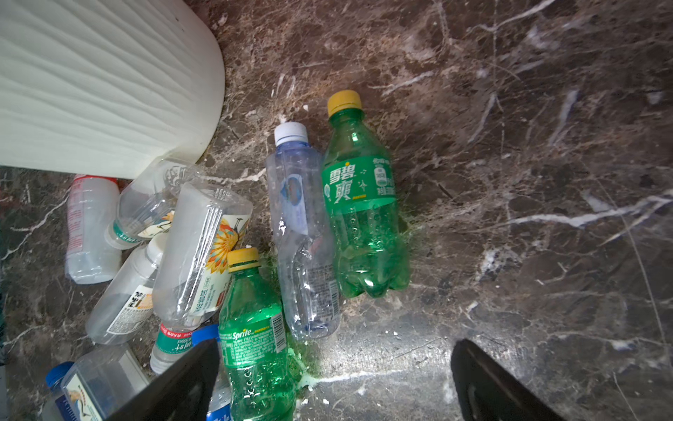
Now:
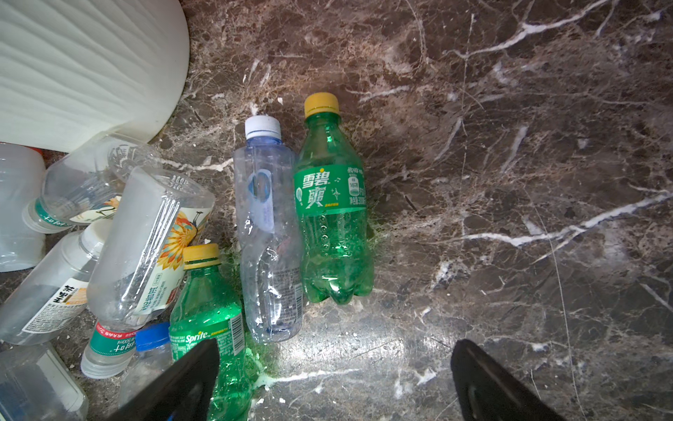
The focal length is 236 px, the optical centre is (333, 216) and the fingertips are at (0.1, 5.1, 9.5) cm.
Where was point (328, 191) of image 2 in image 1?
[355, 184]
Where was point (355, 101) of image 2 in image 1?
[378, 96]
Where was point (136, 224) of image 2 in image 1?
[188, 233]
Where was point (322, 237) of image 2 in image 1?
[352, 231]
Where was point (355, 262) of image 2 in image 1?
[389, 257]
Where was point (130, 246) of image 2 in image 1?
[184, 254]
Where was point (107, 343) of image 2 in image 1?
[169, 342]
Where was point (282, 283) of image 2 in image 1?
[316, 280]
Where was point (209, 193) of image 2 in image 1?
[248, 202]
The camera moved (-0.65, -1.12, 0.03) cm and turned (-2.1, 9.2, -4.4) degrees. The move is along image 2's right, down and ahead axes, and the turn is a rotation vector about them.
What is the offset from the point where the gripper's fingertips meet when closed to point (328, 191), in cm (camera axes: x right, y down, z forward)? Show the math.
Same point in image 1: (355, 184)
Lens distortion: small
Corrected for the turn = (355, 184) rotated by (2.1, -9.2, 4.4) degrees = (320, 176)
Disparity in y = 176 − 191 = -15 px
Pixels from centre = 176 − 216 = -40 px
Depth = (focal length × move down − pixels from centre × move ahead) / disparity = (236 × (-1.12) − (-40) × 0.03) / (-15) = (-264.32 − (-1.2)) / (-15) = -263.12 / (-15) = 17.5 cm
Right of the camera ≈ -0.3 cm
Down from the camera ≈ -1.7 cm
Offset = (right, down, depth) − fingertips = (-0.3, -1.7, 17.5) − (0.1, 5.1, 9.5) = (-0.4, -6.8, 8.0) cm
Between the fingers? no
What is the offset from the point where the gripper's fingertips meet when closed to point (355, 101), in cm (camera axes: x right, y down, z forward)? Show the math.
Same point in image 1: (378, 96)
Lens distortion: small
Corrected for the turn = (378, 96) rotated by (2.1, -9.2, 4.4) degrees = (349, 90)
Disparity in y = 90 − 101 = -11 px
Pixels from centre = 90 − 216 = -126 px
Depth = (focal length × move down − pixels from centre × move ahead) / disparity = (236 × (-1.12) − (-126) × 0.03) / (-11) = (-264.32 − (-3.78)) / (-11) = -260.54 / (-11) = 23.7 cm
Right of the camera ≈ 2.3 cm
Down from the camera ≈ -10.7 cm
Offset = (right, down, depth) − fingertips = (2.3, -10.7, 23.7) − (0.1, 5.1, 9.5) = (2.2, -15.8, 14.2) cm
Between the fingers? no
